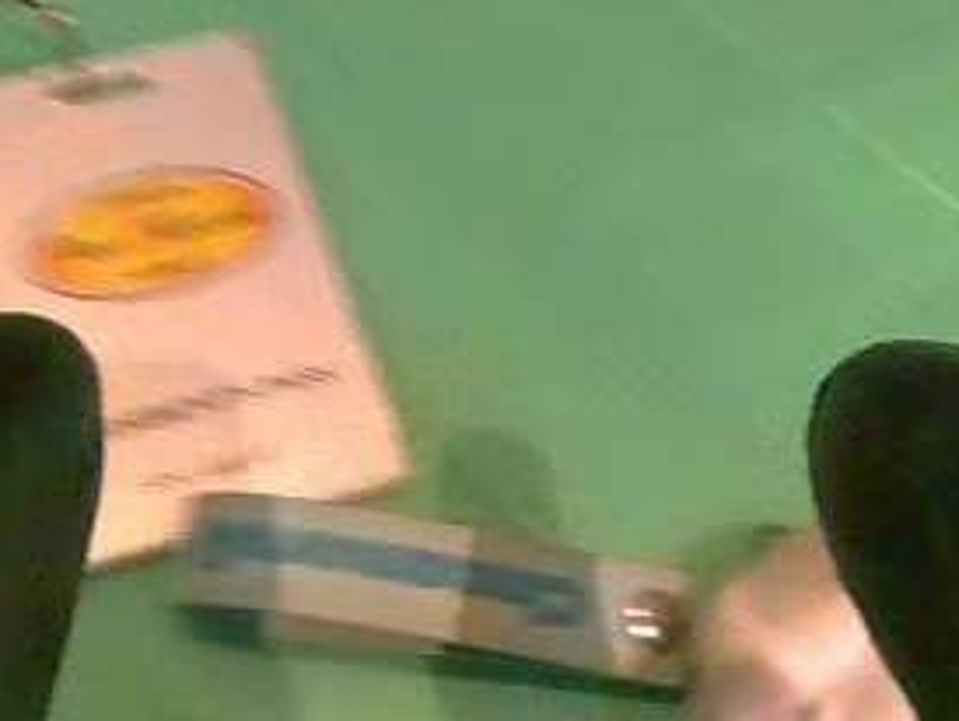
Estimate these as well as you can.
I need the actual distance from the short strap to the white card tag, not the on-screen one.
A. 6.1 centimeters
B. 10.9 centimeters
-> A.
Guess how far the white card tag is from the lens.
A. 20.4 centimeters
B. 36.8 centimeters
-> A.
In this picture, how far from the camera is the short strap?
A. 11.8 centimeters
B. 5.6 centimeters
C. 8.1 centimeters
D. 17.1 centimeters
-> D.
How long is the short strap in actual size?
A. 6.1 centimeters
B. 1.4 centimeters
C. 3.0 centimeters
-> A.
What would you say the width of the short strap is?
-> 1.6 centimeters.
